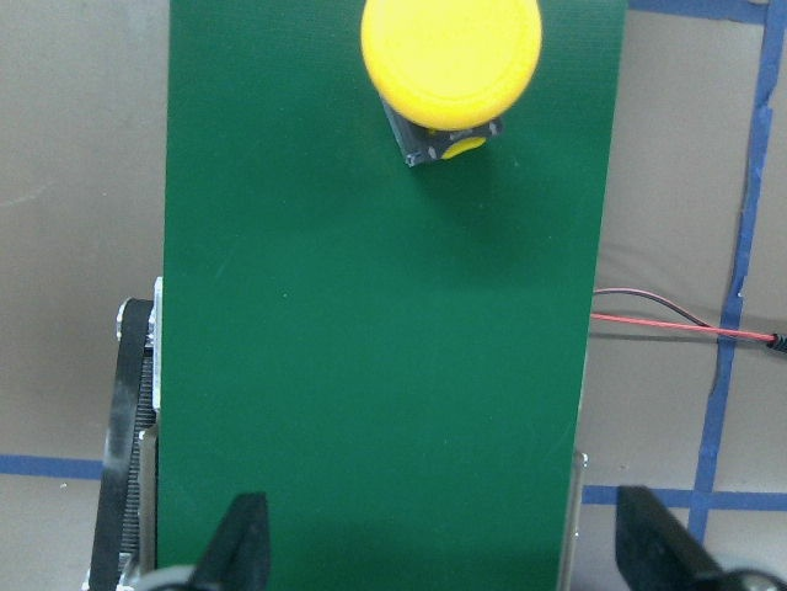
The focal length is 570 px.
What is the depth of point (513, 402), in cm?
20.4
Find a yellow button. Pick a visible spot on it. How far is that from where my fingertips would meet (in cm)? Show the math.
Where the fingertips would meet: pixel (438, 501), depth ≈ 16.0 cm
Yellow button: pixel (451, 49), depth ≈ 13.0 cm
Ahead = object depth - fingertip depth = 13.0 - 16.0 = -3.0 cm
Right of the fingertips ≈ 0.1 cm
Down from the fingertips ≈ -11.3 cm
Distance = sqrt(ahead^2 + right^2 + down^2) = sqrt((-3.0)^2 + 0.1^2 + (-11.3)^2) = 11.7 cm
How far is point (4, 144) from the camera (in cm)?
25.5
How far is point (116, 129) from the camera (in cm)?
25.6
